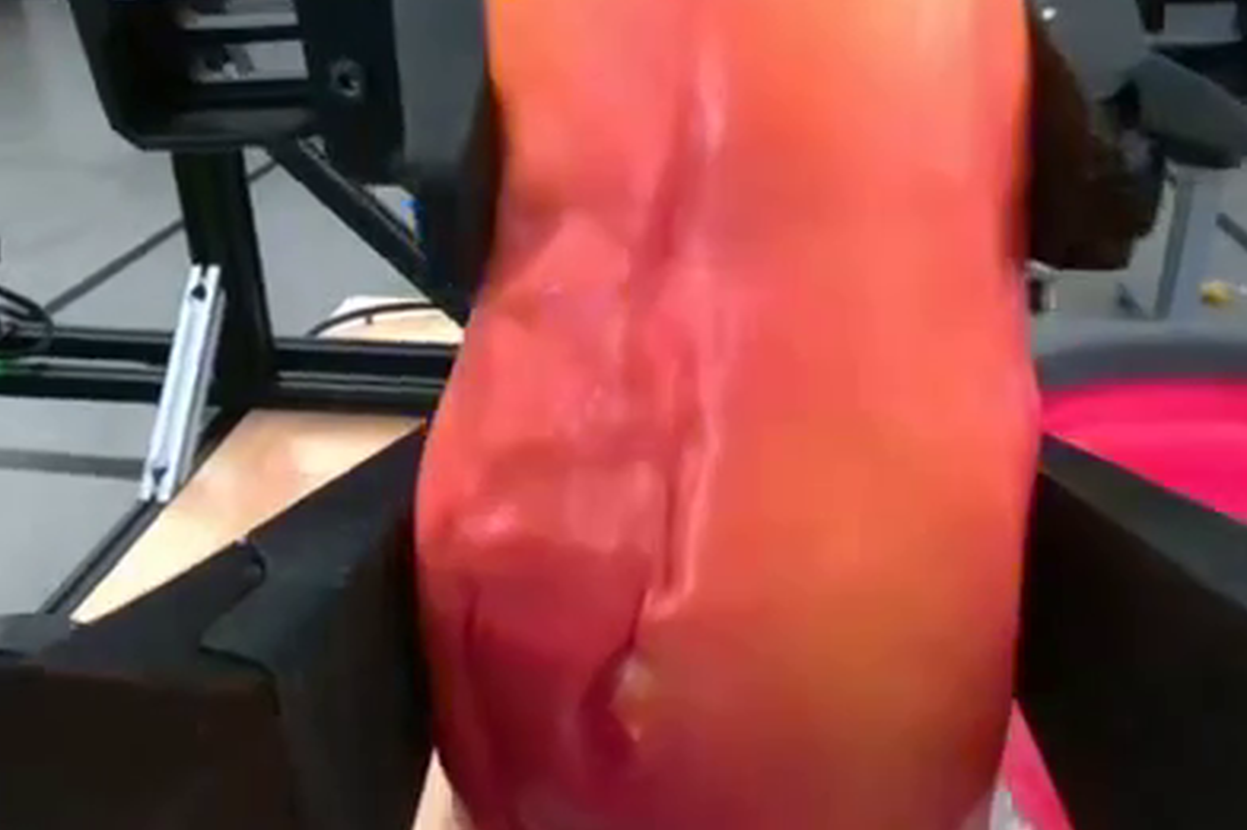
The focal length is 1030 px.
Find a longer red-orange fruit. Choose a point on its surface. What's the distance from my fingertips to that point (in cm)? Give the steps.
Where the fingertips would meet: pixel (708, 449), depth ≈ 10.9 cm
Longer red-orange fruit: pixel (736, 443), depth ≈ 7.2 cm
Ahead = object depth - fingertip depth = 7.2 - 10.9 = -3.7 cm
Right of the fingertips ≈ -0.2 cm
Down from the fingertips ≈ -0.7 cm
Total distance = √(ahead² + right² + down²) = √((-3.7)² + (-0.2)² + (-0.7)²) = 3.8 cm
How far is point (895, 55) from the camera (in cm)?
7.1
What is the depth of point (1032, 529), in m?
0.086
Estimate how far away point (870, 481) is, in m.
0.072
